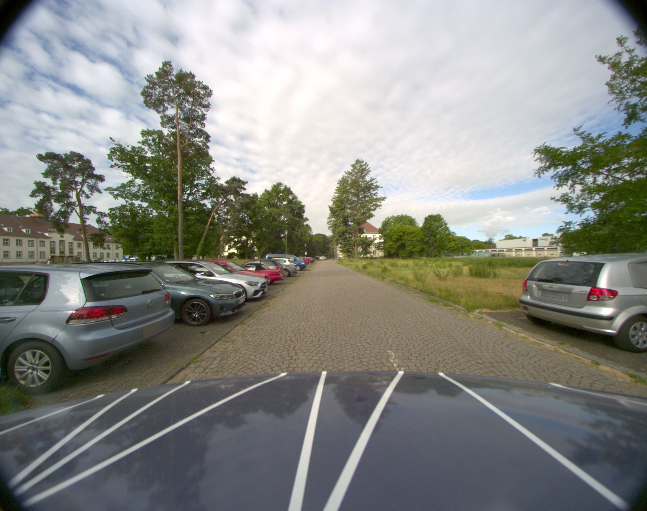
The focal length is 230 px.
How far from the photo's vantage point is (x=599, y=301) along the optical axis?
362cm

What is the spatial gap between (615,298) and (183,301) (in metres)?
7.91

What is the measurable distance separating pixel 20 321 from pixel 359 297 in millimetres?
7845

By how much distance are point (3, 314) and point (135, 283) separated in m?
1.25

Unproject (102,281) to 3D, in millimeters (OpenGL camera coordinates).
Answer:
(-3114, -331, -3181)

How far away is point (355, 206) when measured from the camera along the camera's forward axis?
67133mm

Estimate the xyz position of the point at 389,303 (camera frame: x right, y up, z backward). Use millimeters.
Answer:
(2173, -1539, -7687)

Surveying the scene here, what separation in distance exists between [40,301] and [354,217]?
68.2 m

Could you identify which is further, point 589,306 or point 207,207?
point 207,207

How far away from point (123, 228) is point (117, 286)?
8136cm

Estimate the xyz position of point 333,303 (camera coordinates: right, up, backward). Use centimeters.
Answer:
(30, -154, -769)

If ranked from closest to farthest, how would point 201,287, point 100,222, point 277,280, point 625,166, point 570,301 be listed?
point 570,301 < point 201,287 < point 625,166 < point 277,280 < point 100,222

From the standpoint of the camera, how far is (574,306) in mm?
3805

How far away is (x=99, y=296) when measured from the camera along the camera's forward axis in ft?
10.3

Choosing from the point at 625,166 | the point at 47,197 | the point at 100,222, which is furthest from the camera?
the point at 100,222

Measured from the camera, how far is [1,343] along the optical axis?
2.48 meters

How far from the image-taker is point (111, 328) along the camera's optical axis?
296 centimetres

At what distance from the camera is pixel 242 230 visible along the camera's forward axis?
59120mm

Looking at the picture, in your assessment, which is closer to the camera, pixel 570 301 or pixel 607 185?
pixel 570 301

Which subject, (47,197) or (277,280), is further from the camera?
(47,197)

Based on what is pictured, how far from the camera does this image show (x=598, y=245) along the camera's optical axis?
6.84 m

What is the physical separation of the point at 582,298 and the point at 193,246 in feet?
186

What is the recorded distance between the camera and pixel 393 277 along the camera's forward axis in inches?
562
